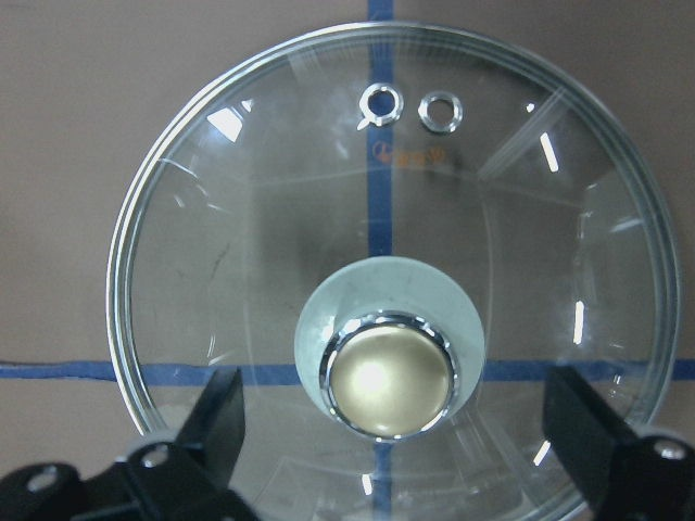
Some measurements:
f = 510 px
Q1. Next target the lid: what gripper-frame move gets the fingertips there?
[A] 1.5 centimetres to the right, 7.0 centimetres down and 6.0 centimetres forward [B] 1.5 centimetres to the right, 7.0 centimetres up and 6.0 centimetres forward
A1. B

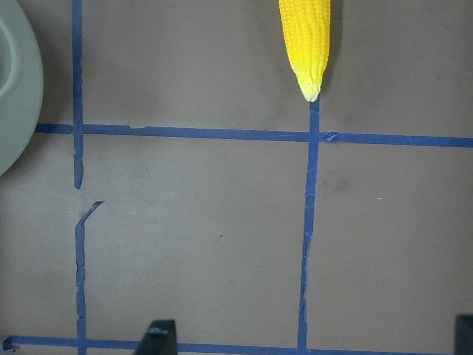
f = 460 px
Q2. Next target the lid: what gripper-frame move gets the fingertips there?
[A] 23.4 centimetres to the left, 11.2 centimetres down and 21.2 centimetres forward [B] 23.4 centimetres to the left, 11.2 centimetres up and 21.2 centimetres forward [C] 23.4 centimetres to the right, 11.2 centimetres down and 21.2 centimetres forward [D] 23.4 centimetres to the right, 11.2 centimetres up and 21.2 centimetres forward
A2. B

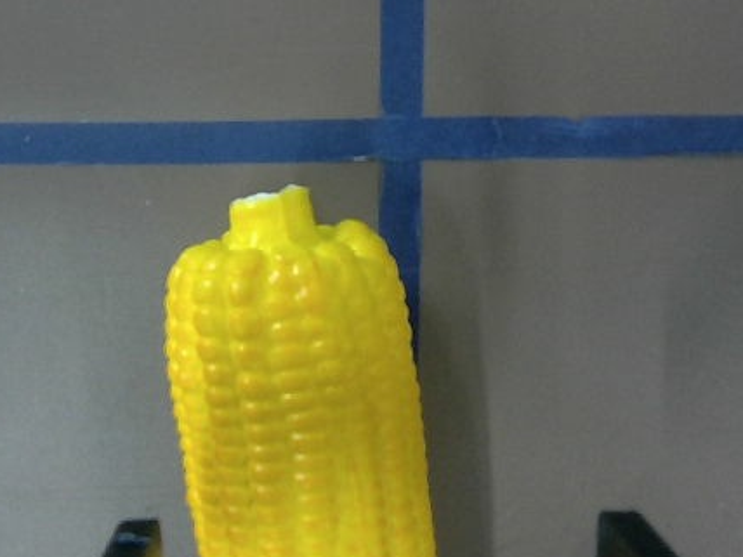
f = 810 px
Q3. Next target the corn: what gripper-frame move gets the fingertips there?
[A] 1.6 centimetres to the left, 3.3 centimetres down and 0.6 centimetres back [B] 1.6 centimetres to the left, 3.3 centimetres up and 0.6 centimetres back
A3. B

